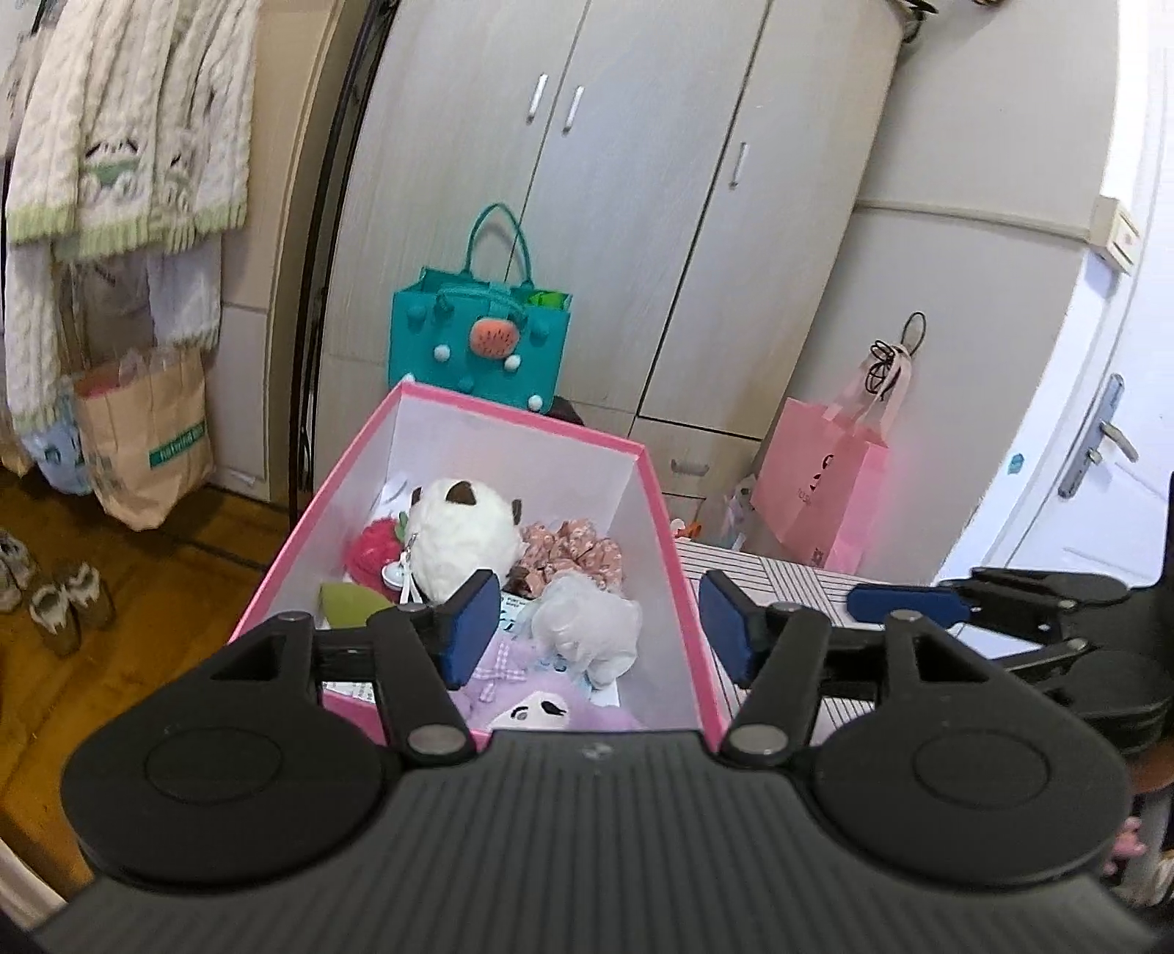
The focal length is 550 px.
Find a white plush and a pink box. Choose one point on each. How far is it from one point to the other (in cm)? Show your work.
White plush: at (458, 541), depth: about 31.8 cm
Pink box: at (564, 472), depth: about 44.4 cm
Difference in the image plane: about 6.8 cm
Depth difference = 44.4 - 31.8 = 12.6 cm
Total distance = sqrt(difference in the image plane^2 + depth difference^2) = sqrt(6.8^2 + 12.6^2) = 14.3 cm
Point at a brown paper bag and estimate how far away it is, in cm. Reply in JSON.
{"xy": [144, 432], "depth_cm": 81.3}
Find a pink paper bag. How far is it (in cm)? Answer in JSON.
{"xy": [821, 478], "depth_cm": 96.3}
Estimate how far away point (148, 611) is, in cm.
87.0
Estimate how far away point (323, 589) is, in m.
0.286
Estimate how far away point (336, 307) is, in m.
0.986
